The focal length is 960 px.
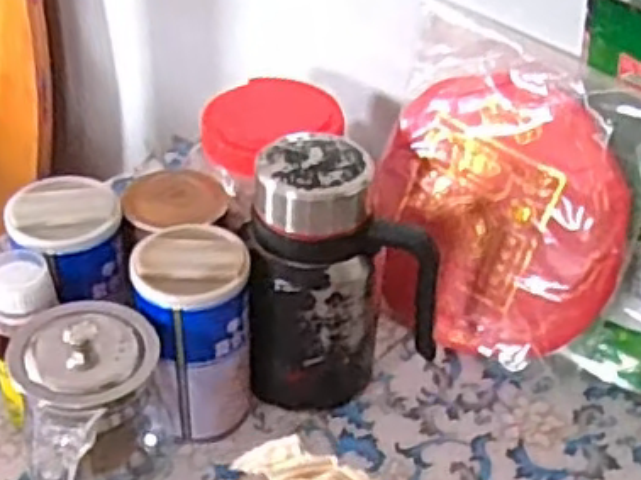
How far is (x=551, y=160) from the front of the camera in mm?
591

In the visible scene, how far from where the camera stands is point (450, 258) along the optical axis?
64.2cm

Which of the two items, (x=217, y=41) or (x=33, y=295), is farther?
(x=217, y=41)

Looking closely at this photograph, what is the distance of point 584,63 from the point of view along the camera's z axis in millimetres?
573

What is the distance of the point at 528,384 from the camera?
2.099 ft

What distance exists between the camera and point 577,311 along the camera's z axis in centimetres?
59.7

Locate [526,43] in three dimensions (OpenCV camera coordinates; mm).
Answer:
(129, -123, 600)

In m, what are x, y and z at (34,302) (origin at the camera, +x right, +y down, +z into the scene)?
(-0.157, 0.035, 0.539)

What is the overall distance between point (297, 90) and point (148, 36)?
235mm

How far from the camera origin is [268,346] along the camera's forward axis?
0.595m

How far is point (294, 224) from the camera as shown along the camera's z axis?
21.74 inches

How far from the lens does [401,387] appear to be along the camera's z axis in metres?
0.635

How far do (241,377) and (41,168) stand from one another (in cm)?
44.9

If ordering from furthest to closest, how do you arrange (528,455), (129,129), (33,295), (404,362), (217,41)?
(129,129) > (217,41) > (404,362) > (528,455) > (33,295)

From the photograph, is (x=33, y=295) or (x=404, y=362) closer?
(x=33, y=295)

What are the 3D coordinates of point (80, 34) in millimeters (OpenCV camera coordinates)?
(-224, -192, 921)

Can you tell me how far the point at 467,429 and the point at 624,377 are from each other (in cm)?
12.4

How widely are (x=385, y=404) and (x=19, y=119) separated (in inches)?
19.75

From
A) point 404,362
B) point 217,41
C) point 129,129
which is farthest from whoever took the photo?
point 129,129

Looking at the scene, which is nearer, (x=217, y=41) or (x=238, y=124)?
(x=238, y=124)

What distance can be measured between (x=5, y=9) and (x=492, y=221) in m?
0.500

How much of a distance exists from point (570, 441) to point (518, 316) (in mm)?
87

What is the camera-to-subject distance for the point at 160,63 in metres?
0.859
